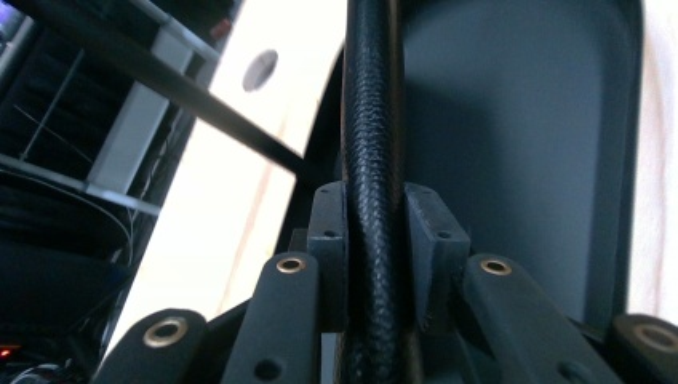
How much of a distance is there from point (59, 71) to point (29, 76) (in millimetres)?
99

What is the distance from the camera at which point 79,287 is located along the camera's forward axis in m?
1.23

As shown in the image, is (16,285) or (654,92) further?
(16,285)

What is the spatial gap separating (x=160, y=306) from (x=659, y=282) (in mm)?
322

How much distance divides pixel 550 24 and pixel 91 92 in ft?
5.72

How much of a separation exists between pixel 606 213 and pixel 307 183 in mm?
141

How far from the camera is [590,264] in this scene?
13.7cm

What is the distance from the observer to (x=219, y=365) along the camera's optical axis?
0.203ft

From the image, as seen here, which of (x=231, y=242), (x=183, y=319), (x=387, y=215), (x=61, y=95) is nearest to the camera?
(x=183, y=319)

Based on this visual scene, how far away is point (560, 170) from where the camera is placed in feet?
0.51

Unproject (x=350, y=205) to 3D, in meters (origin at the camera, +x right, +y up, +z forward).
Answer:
(0.003, -0.004, 0.099)

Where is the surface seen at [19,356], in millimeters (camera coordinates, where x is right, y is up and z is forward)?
(-1203, -616, 1303)

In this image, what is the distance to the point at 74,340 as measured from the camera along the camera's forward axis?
1397 mm

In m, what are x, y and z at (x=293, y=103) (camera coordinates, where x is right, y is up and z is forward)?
(-0.039, 0.075, 0.291)

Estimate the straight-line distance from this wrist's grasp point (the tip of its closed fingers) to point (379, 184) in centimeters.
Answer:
1.8

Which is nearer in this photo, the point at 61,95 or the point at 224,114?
the point at 224,114

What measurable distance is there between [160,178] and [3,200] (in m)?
0.53

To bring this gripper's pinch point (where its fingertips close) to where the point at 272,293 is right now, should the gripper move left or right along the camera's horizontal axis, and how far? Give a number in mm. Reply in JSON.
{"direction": "left", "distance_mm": 22}

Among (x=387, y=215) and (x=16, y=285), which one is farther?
(x=16, y=285)

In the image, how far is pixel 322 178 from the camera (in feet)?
0.67

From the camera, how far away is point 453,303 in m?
0.07

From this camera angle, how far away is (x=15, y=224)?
4.315 feet

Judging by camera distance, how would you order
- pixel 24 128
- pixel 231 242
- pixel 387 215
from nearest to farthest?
pixel 387 215
pixel 231 242
pixel 24 128

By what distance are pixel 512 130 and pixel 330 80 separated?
113 mm

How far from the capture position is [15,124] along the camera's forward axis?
124.8cm

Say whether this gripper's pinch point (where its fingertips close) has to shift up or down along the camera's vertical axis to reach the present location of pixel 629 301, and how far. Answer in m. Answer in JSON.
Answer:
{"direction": "down", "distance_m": 0.033}

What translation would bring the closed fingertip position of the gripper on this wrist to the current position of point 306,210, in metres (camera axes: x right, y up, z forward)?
(-0.029, -0.003, 0.092)
